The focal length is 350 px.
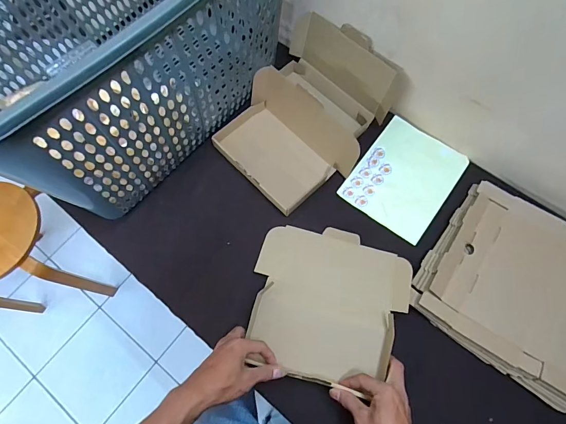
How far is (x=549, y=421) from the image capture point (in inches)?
19.86

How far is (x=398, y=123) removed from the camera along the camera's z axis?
0.697 metres

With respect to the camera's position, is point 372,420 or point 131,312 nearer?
point 372,420

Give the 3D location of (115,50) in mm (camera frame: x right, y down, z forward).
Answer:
(-170, -165, 359)

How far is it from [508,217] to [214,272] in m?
0.505

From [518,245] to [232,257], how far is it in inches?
18.84

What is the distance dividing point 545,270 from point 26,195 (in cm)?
124.5

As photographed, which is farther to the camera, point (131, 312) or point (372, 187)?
point (131, 312)

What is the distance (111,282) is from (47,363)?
34.9cm

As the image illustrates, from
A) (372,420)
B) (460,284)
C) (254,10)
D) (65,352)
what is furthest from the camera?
(65,352)

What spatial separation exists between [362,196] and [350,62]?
0.806 ft

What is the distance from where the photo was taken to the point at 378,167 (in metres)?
0.668

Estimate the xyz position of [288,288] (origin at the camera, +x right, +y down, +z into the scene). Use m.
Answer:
(0.009, 0.125, 0.576)

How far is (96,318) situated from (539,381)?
4.416 ft

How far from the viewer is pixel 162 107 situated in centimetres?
48.0

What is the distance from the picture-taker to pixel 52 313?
134.2 centimetres

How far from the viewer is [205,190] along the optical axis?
2.119 feet

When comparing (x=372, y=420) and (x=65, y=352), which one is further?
(x=65, y=352)

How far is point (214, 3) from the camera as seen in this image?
0.432 m

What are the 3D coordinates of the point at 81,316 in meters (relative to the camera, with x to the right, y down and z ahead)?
(-0.756, 0.394, 1.330)

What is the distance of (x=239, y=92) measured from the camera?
2.103 feet

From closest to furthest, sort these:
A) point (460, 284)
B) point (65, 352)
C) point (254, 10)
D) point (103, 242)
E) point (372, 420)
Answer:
point (372, 420) < point (254, 10) < point (460, 284) < point (103, 242) < point (65, 352)

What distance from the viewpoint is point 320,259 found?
0.596m
